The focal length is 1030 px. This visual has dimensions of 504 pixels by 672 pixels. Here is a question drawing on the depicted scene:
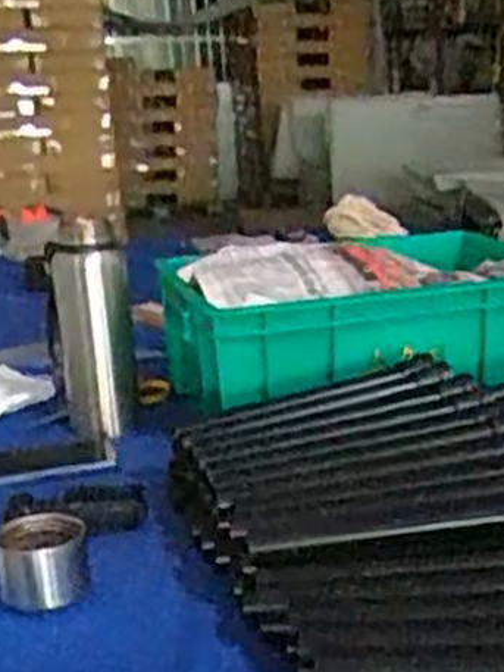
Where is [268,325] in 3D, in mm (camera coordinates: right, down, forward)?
(15, -9, 935)

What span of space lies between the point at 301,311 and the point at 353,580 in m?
0.357

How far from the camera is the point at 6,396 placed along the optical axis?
1116 mm

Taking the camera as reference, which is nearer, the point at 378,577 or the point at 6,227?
the point at 378,577

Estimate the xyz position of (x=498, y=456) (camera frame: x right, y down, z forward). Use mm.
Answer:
(180, 88, 737)

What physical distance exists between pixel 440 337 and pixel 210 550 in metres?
0.369

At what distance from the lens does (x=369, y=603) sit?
24.02 inches

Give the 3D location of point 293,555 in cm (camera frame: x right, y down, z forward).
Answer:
(2.6, 14.1, 65.2)

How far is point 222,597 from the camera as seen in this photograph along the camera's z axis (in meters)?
0.698

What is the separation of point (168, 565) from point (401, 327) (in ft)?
1.142

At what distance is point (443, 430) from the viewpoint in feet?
2.603

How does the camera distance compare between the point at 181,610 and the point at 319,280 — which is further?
the point at 319,280

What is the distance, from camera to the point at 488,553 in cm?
63.1

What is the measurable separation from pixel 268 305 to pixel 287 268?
0.110 m

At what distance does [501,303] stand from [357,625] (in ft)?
1.660

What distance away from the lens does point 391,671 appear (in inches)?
21.47

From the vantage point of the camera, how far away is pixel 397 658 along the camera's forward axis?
55.4cm

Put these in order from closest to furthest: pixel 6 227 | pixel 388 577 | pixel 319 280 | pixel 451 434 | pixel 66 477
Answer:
pixel 388 577 → pixel 451 434 → pixel 66 477 → pixel 319 280 → pixel 6 227

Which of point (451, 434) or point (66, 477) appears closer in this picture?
point (451, 434)

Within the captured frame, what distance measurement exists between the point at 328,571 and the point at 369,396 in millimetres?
282

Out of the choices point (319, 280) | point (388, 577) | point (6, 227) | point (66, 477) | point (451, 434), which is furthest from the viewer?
point (6, 227)

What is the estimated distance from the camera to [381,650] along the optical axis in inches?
22.12

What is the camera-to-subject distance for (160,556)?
2.515ft
